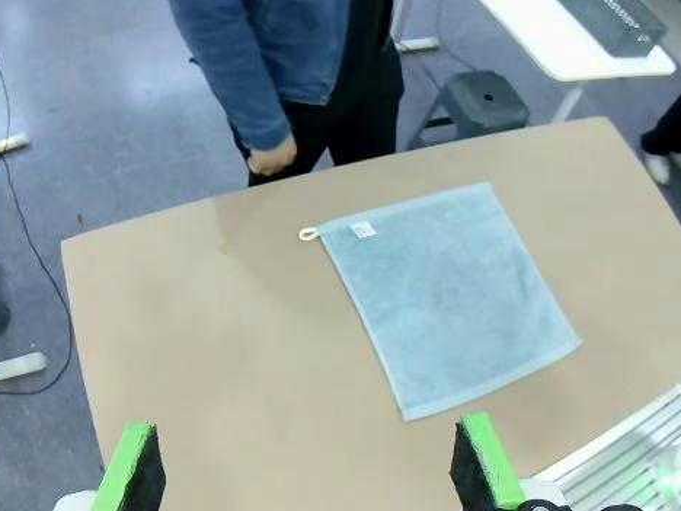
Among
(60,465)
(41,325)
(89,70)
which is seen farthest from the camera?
(89,70)

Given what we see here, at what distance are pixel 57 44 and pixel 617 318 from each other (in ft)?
8.64

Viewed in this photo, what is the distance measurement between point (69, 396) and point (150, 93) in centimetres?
132.8

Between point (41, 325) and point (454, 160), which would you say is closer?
point (454, 160)

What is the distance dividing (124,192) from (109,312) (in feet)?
4.13

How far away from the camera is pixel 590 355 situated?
0.82 meters

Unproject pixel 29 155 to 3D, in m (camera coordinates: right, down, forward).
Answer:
(-1.278, -0.436, 1.902)

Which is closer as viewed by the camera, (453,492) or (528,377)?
(453,492)

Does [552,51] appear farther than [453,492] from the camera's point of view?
Yes

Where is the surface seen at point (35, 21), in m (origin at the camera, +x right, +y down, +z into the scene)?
(-1.616, -1.301, 2.326)

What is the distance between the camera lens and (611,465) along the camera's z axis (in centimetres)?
87.1

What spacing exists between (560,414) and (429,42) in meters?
2.16

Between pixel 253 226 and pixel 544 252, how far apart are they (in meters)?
0.52

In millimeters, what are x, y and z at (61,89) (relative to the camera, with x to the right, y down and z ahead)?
(-1253, -777, 2094)

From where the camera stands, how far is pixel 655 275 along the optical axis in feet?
3.05

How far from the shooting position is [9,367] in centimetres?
145.5

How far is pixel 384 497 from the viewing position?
0.67 m

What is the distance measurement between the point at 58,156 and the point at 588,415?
2.03 meters

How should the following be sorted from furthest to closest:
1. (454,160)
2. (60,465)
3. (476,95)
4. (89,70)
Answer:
(89,70) > (476,95) > (60,465) > (454,160)

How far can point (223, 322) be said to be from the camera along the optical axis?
29.97 inches

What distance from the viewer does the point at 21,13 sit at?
2350 millimetres

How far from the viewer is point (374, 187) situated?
921mm

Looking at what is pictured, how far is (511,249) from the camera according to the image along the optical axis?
0.90 m
